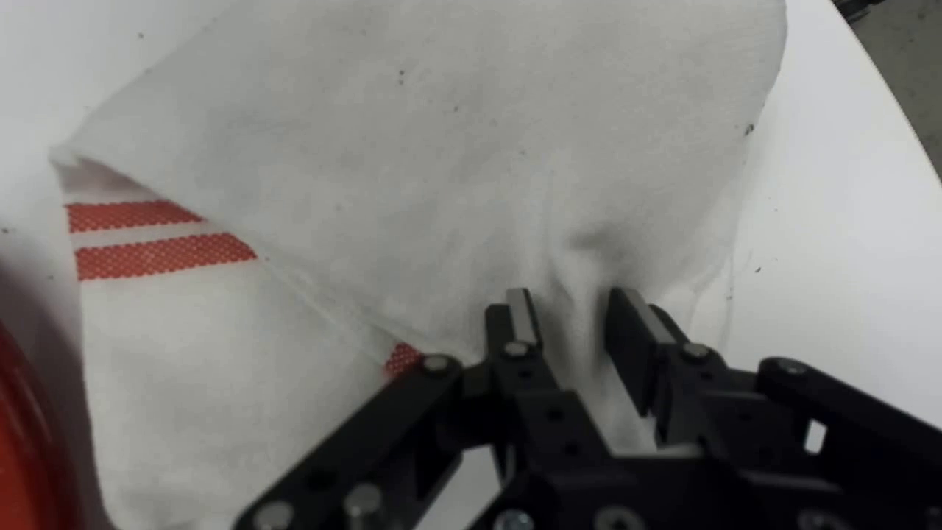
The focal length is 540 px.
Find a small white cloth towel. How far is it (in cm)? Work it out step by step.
Position in the image: (377, 159)
Endpoints: (81, 282), (741, 189)
Apparent size = √((741 − 81)² + (282 − 189)²) = 667 px
Physical size ≈ 20.3 cm
Depth = focal length × physical size / apparent size = 540 × 20.3 / 667 = 16.4 cm
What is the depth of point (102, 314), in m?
0.150
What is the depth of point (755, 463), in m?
0.088
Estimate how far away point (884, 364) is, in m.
0.218
